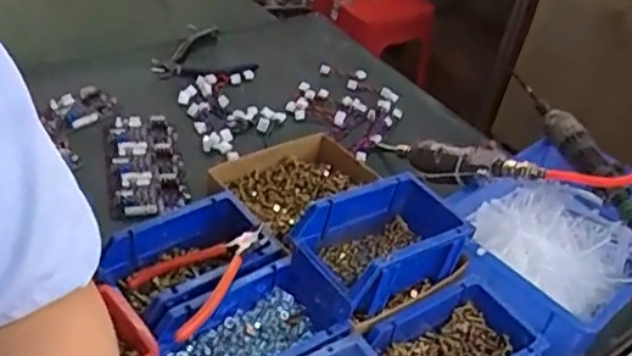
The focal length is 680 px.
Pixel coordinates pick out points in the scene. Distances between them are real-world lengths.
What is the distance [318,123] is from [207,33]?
28.3cm

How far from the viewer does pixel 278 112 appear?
98.4cm

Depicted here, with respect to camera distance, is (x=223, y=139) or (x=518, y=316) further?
(x=223, y=139)

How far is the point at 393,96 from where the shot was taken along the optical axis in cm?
106.1

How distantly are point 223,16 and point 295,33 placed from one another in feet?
0.55

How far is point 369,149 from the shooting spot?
0.94 meters

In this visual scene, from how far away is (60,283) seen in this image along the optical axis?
0.35 metres

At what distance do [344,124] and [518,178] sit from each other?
310mm

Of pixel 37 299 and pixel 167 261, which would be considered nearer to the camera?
pixel 37 299

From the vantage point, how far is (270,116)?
972 mm

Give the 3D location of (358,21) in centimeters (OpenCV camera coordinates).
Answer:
(12.8, -47.1, 204.0)

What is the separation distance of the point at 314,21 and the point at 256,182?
530 mm

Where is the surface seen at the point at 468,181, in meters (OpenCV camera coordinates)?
(0.177, 0.003, 0.793)

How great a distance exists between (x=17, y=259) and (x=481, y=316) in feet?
1.60

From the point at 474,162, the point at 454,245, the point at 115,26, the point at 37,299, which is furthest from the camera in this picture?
the point at 115,26

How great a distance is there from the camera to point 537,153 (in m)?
0.90

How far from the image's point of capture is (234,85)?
1028mm

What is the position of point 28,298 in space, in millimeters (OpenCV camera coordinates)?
(-143, 59, 336)

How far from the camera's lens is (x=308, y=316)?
26.16 inches

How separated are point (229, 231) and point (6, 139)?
0.41 m

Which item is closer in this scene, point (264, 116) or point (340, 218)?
point (340, 218)

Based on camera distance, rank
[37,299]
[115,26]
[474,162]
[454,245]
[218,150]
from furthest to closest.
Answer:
[115,26] > [218,150] > [474,162] > [454,245] > [37,299]

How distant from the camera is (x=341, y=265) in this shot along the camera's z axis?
68.2 centimetres
